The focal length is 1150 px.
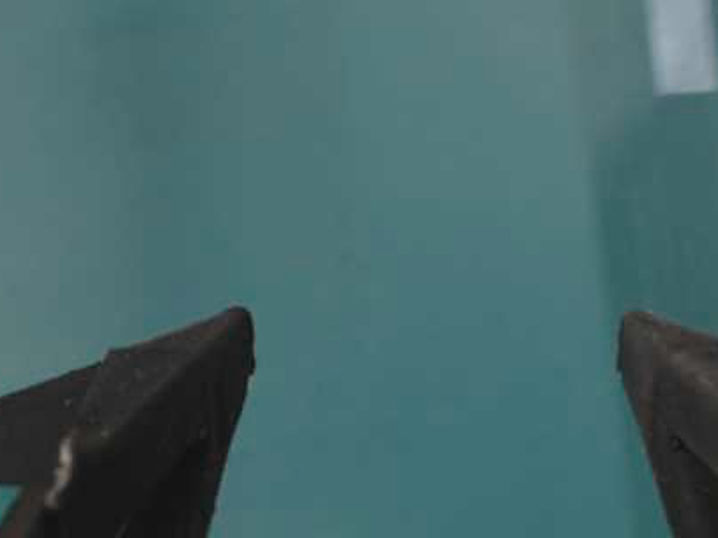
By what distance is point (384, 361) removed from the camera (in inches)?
12.57

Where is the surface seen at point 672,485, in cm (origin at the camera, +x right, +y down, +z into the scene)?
(3.7, 2.6, 13.5)

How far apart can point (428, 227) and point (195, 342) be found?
0.664 ft

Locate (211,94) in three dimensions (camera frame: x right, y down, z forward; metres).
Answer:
(-0.043, -0.051, 0.341)

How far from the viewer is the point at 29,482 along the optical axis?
0.09 metres

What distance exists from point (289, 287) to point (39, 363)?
0.07m

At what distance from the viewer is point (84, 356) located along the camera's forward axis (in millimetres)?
316

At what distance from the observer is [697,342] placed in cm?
13.3

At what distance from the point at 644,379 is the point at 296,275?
0.19 m

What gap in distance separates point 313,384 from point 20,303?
0.273 feet

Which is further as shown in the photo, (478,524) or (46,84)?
(46,84)

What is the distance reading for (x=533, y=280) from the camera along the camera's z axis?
329mm

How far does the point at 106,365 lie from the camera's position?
124 millimetres

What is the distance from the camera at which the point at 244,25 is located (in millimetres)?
349

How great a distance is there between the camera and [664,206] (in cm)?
33.7

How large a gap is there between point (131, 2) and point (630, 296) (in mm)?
171

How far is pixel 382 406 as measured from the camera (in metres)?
0.32

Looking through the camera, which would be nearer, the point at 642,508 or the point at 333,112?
the point at 642,508

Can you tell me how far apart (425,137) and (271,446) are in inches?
4.00

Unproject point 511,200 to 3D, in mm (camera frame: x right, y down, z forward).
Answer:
(45, -20, 336)
